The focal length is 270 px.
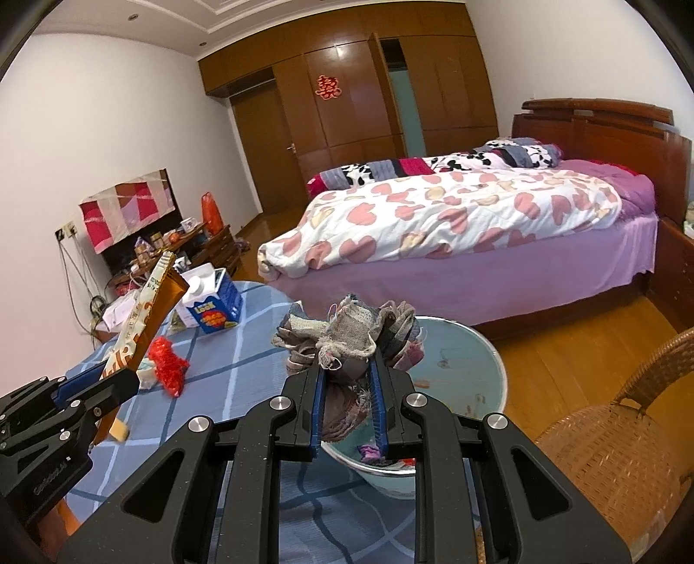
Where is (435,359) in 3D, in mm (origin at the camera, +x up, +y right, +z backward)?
(-109, 134, -363)

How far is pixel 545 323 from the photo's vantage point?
0.943 metres

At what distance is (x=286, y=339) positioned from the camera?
0.485ft

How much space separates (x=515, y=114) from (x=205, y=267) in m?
3.437

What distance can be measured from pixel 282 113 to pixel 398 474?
412.3cm

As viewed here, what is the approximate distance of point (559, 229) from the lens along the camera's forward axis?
0.684 m

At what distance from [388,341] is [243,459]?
82 millimetres

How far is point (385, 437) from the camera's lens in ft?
0.218

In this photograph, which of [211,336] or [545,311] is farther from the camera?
[545,311]

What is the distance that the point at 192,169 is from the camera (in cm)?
240.4

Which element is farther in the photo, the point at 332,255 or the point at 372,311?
the point at 332,255

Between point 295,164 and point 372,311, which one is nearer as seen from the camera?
point 372,311

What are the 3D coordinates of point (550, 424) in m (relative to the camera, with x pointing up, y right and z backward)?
(-0.455, 0.675, -0.587)

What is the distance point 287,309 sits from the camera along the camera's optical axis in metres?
0.409

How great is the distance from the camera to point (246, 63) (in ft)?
7.893

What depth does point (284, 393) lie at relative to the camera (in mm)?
85

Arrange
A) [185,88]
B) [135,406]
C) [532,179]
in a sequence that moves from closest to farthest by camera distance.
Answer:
[135,406], [532,179], [185,88]

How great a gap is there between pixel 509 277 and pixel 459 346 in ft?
2.053

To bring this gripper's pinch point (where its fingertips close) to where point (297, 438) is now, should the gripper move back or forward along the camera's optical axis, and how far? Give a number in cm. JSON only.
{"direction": "back", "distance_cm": 6.3}

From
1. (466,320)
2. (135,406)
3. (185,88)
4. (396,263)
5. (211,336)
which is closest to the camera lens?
(135,406)

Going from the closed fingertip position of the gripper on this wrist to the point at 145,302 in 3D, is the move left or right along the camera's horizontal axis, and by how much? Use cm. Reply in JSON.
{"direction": "left", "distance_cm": 12.4}

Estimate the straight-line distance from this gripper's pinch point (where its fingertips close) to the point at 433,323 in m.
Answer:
0.239

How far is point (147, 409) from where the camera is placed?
0.285 meters

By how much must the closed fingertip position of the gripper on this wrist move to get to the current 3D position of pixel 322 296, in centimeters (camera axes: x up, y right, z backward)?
(-0.3, -7.2, -76.1)

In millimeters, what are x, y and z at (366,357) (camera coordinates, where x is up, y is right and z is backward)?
(-29, 9, -103)

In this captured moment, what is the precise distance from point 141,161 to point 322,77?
7.379 feet

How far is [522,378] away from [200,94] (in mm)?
4156
